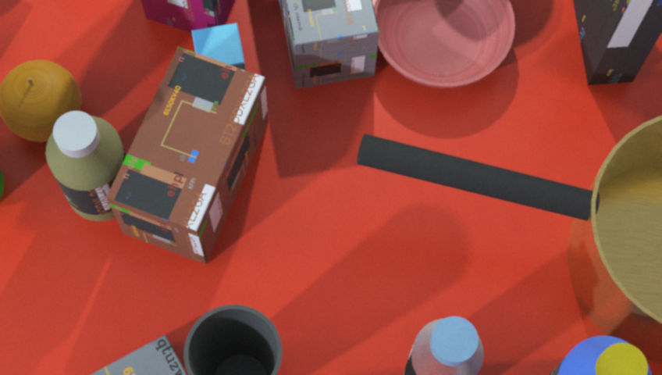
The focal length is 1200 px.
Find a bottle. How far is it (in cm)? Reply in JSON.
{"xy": [85, 162], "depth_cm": 84.7}
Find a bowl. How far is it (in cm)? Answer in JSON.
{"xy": [445, 38], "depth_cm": 99.0}
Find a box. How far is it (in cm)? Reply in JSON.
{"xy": [190, 155], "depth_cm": 86.4}
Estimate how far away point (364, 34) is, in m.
0.908
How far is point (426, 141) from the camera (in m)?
0.962
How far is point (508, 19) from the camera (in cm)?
96.9
